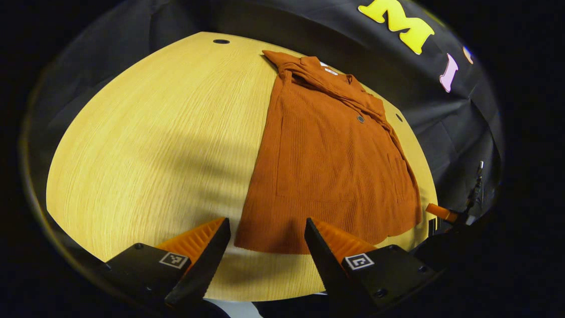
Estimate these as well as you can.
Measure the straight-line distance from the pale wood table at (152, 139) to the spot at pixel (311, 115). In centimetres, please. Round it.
26 cm
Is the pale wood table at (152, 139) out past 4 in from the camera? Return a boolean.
true
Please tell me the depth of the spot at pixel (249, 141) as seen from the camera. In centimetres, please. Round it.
21 cm
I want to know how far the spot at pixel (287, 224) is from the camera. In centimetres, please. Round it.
17 cm
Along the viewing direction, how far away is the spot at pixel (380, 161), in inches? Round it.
12 in
